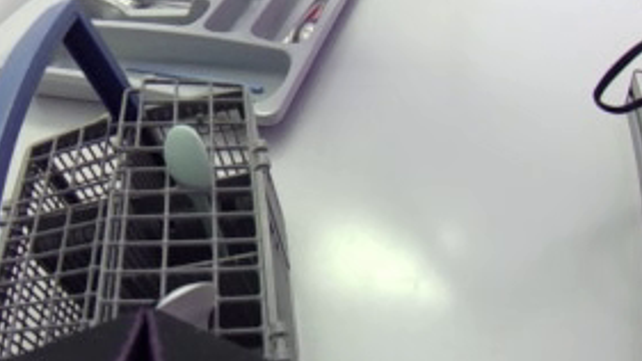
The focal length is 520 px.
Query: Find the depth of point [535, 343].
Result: 11.6in or so.
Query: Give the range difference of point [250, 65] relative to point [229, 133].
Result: Close to 7.8in.
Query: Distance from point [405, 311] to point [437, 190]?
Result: Close to 3.9in.
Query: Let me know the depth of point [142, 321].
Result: It's 3.6in away.
